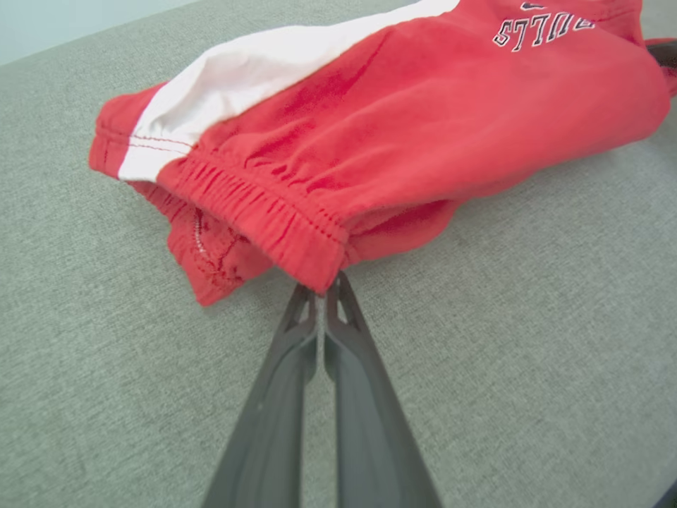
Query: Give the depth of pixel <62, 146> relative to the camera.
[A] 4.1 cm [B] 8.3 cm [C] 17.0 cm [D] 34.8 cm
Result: [C]
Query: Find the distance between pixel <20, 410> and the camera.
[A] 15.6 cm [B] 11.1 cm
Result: [B]
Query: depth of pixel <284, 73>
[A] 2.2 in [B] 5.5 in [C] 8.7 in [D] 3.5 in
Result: [B]
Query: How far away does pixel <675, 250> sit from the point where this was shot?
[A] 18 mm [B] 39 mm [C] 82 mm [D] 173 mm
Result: [D]
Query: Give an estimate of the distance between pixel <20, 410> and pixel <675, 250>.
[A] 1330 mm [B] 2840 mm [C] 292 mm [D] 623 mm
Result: [C]
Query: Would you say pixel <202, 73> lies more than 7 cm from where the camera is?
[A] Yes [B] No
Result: [A]
